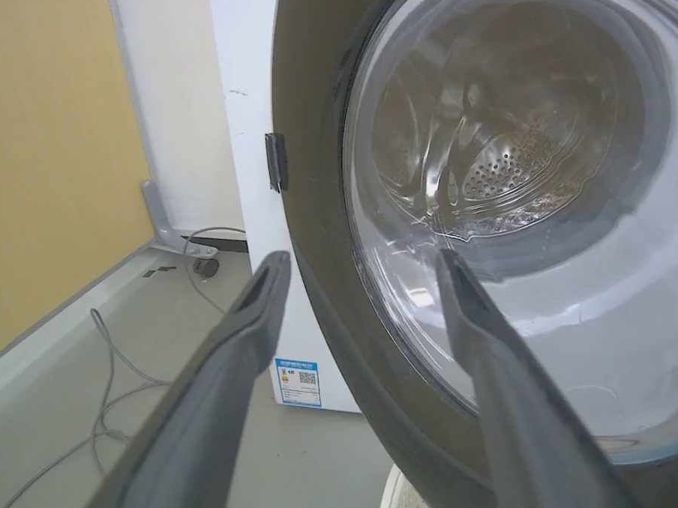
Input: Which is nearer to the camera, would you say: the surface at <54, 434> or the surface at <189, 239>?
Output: the surface at <54, 434>
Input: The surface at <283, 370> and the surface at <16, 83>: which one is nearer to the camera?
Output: the surface at <283, 370>
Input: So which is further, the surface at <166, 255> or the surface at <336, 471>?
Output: the surface at <166, 255>
